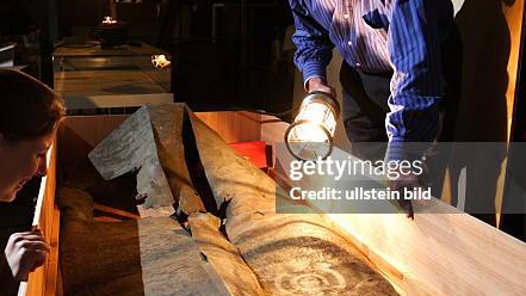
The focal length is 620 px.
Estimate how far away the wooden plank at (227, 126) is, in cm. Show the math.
Edges: (196, 116), (260, 116)
Physical span ~ 37.5 cm
Apparent span = 260 - 196 = 64 px
Distance = focal length * physical span / apparent span = 620 * 37.5 / 64 = 363.3 cm
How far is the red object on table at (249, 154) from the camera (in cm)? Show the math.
Edges: (230, 145), (266, 145)
Physical span ~ 19.7 cm
Apparent span = 266 - 230 = 36 px
Distance = focal length * physical span / apparent span = 620 * 19.7 / 36 = 339.3 cm
